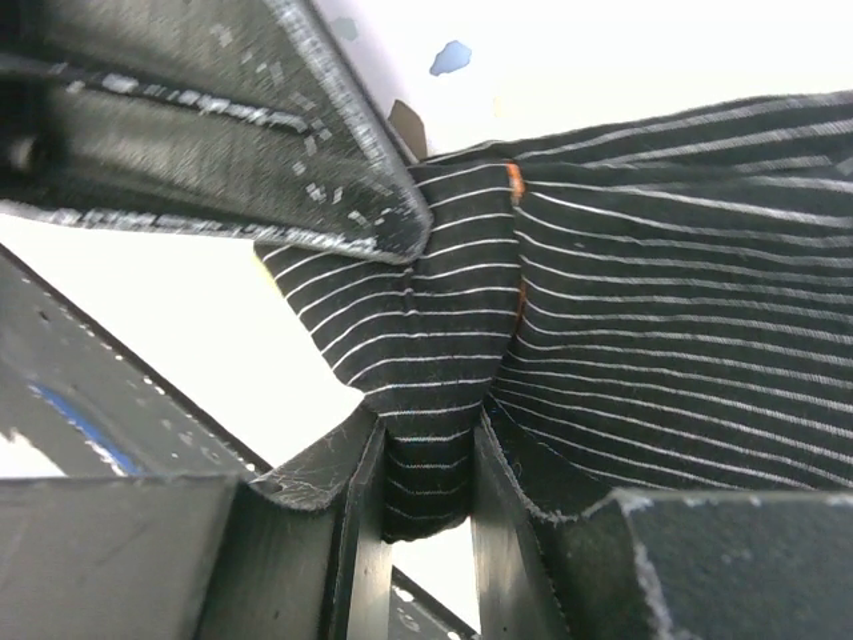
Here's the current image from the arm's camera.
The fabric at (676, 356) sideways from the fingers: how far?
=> 2.1 inches to the right
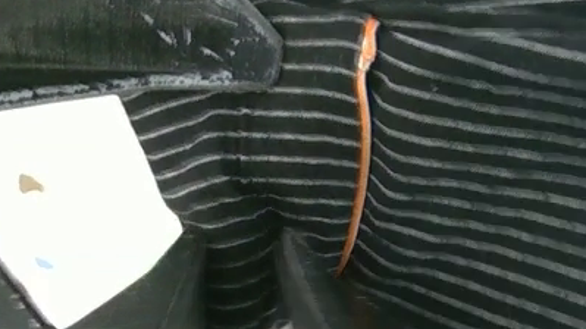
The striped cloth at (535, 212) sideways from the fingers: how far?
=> 2.4 inches to the right
